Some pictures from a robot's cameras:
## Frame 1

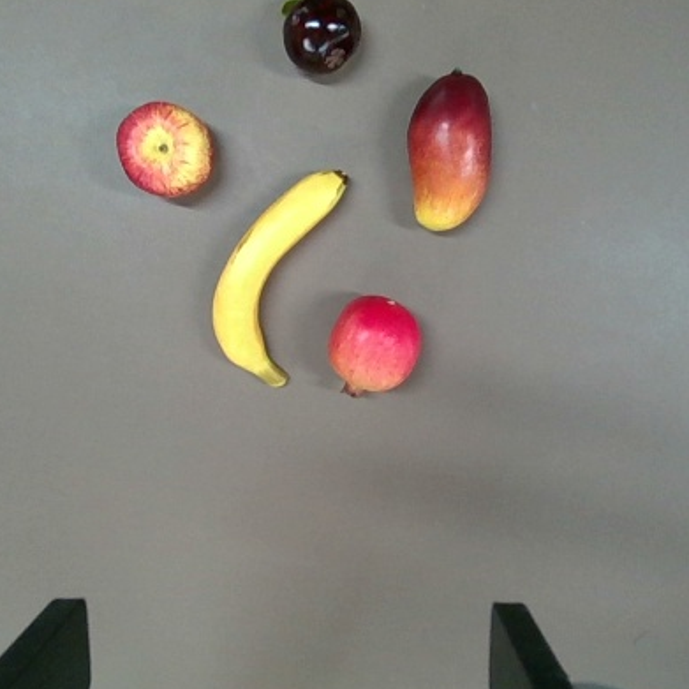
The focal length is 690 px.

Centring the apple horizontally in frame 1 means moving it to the right.
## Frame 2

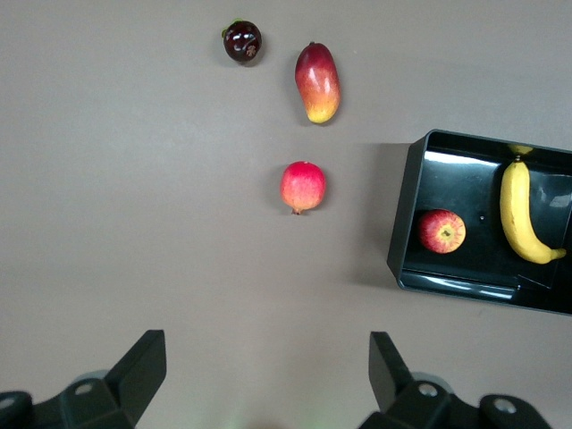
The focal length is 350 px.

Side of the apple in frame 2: right.
